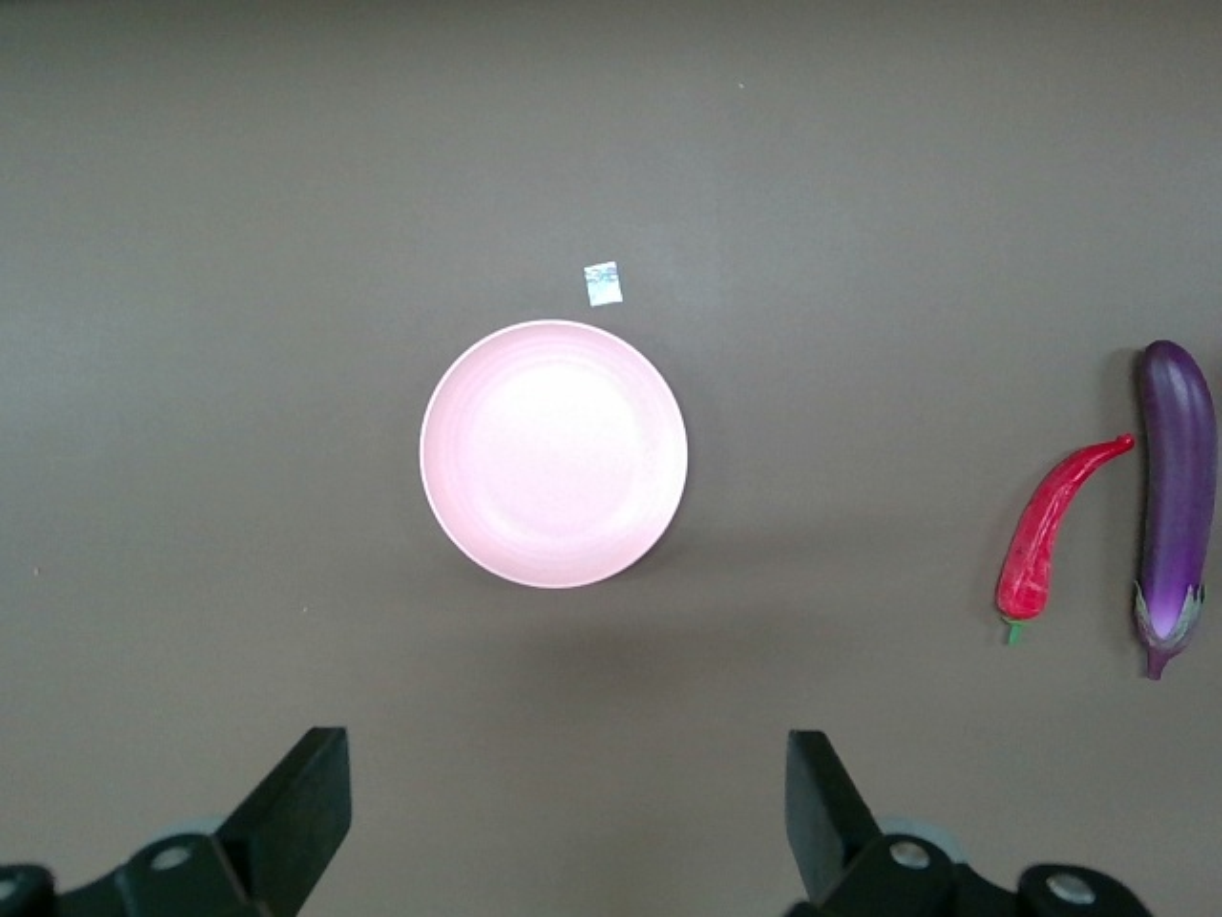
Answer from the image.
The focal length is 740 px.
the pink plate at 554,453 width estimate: 198 millimeters
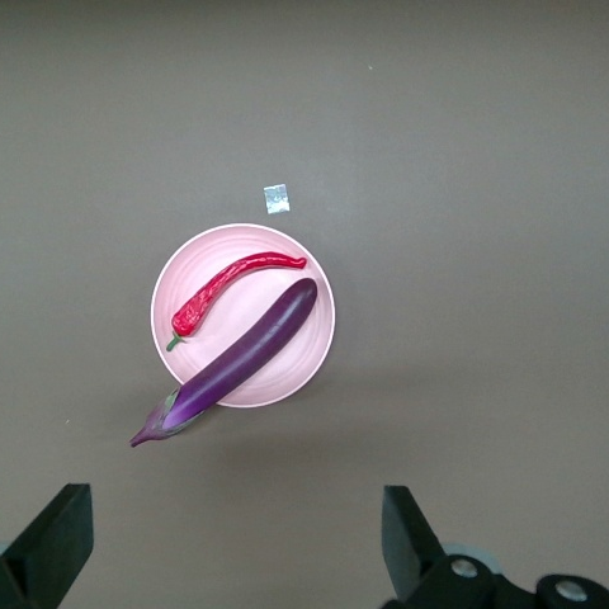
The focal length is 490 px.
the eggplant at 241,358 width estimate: 35 millimeters
